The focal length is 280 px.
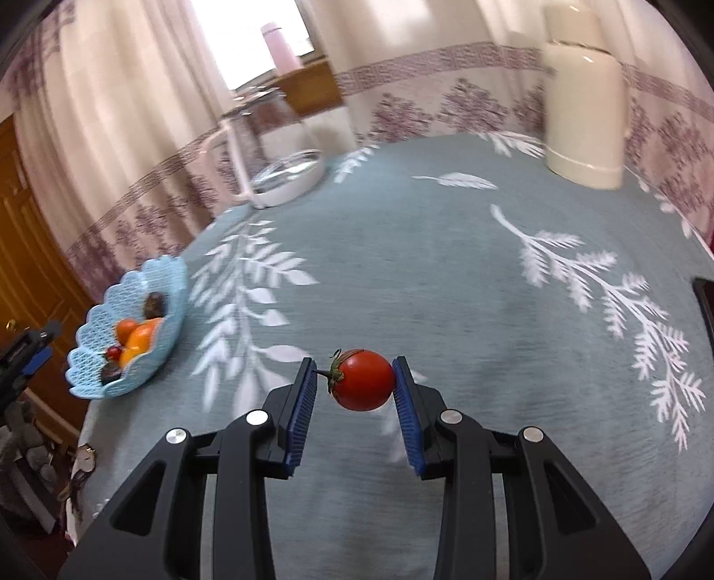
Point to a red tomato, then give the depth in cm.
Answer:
(363, 380), 10.5 cm

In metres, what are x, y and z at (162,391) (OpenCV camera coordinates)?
(-0.190, 0.099, 0.208)

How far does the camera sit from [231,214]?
1.561ft

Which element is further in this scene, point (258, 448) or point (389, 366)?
point (389, 366)

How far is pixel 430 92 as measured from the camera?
0.433 meters

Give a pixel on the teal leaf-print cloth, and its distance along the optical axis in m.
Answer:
[447, 277], 0.208 m

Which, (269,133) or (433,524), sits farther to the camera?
(269,133)

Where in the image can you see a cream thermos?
[582, 110]

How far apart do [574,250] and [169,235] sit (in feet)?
3.225

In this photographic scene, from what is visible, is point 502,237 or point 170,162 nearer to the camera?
point 502,237

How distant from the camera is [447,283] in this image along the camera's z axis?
0.669ft

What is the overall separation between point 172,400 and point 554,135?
52.6 centimetres

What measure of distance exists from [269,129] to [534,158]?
421 mm

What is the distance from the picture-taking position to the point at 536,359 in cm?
13.8

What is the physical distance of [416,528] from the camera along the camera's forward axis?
0.095 m

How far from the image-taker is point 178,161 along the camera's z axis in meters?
0.616

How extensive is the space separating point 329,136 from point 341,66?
0.199 meters

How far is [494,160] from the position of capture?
1.075 feet

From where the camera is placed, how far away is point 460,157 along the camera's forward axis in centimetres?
35.5

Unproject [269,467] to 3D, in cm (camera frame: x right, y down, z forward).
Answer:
(-2.4, 4.8, 6.1)
